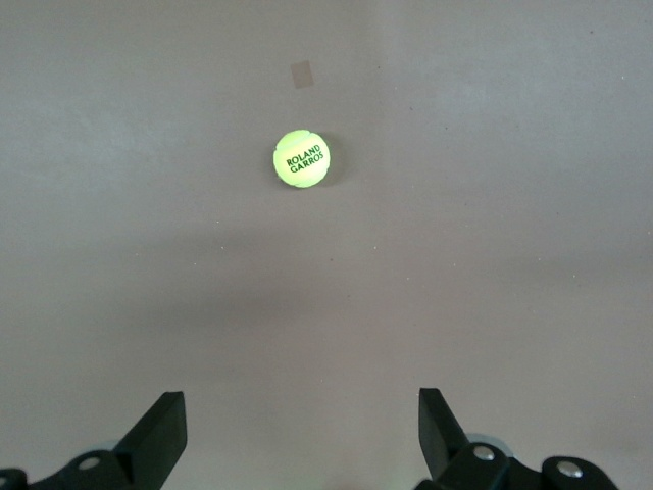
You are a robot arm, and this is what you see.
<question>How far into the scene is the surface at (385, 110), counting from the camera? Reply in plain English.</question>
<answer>Close to 49.8 centimeters.</answer>
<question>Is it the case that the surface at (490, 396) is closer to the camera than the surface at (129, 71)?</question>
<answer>no</answer>
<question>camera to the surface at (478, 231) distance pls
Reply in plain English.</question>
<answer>52.6 centimeters from the camera.</answer>
